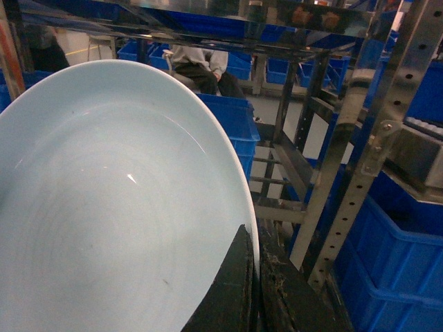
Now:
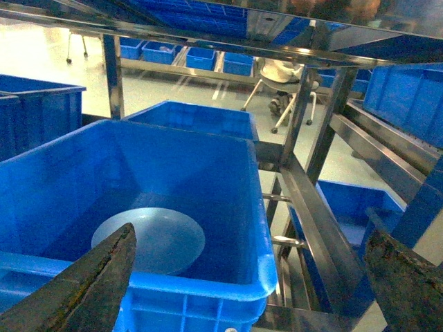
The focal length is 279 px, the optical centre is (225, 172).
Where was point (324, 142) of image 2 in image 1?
[307, 121]
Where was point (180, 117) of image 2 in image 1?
hidden
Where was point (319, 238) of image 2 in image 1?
[297, 178]
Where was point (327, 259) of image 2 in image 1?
[301, 187]
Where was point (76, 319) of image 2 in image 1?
on the gripper
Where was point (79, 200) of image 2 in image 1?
hidden
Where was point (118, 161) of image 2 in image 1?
hidden
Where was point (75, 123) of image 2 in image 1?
hidden
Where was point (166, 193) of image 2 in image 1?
hidden
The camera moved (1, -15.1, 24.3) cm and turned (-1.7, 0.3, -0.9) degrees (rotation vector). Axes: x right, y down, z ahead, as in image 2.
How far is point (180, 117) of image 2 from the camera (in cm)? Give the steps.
Same point in image 1: hidden, so can't triangulate
Depth by eye ≈ 103.5 cm
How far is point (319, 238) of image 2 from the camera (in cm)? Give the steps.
Same point in image 1: (297, 178)
Lens distortion: small
Without the rotation = (297, 178) rotated by (1.7, -0.3, 0.9) degrees = (295, 171)
Shift in y = 171 - 238 = -67 px
Pixels from centre = 171 - 172 = -1 px
Depth = (focal length × move down - pixels from centre × move ahead) / shift = (279 × (-15.1) - (-1) × 24.3) / (-67) = (-4212.9 - (-24.3)) / (-67) = -4188.6 / (-67) = 62.5 cm
